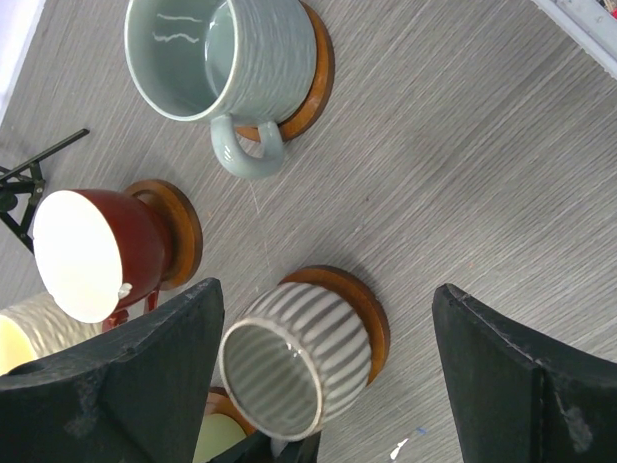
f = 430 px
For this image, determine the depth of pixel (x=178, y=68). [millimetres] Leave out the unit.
314
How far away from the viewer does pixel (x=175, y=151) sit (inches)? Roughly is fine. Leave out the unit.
16
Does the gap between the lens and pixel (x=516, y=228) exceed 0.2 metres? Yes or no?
Yes.
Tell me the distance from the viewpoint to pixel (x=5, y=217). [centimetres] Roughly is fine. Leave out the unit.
48
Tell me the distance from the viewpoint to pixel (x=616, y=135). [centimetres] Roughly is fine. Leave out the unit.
24
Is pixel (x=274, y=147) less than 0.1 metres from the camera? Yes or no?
No.
